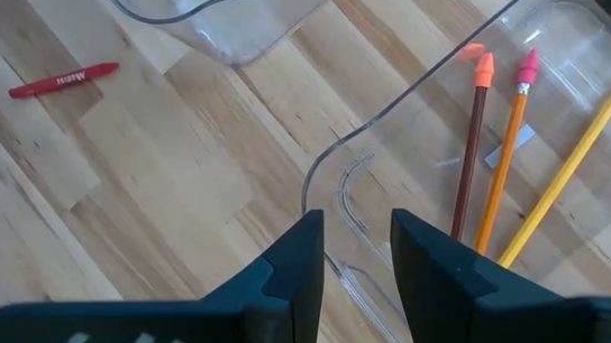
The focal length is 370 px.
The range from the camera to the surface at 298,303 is 62mm.
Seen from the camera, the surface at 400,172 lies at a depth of 265mm.
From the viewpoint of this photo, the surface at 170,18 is 288mm away.
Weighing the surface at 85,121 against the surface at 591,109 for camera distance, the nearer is the surface at 591,109.
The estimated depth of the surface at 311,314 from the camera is 78mm.
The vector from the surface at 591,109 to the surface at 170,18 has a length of 323mm.
